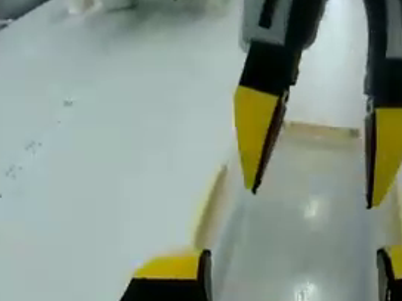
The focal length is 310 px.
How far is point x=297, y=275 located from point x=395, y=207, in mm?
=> 103 millimeters.
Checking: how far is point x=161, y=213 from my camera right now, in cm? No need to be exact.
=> 27 centimeters.
